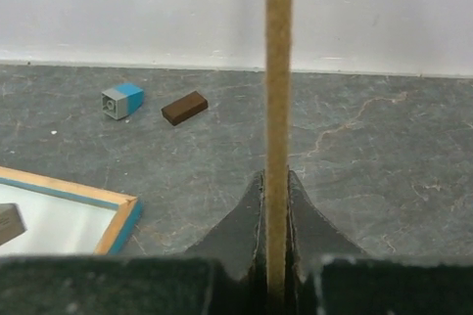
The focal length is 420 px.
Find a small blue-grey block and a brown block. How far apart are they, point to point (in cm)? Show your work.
Small blue-grey block: pixel (122, 98), depth ≈ 58.1 cm
Brown block: pixel (189, 105), depth ≈ 60.0 cm
Difference in the image plane ≈ 8.8 cm
Depth difference = 60.0 - 58.1 = 1.9 cm
Distance = sqrt(difference in the image plane^2 + depth difference^2) = sqrt(8.8^2 + 1.9^2) = 9.0 cm
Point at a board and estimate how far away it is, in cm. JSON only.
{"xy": [79, 217], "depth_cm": 47.7}
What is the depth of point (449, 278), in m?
0.033
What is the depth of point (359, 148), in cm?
57.1
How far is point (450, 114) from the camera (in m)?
0.625
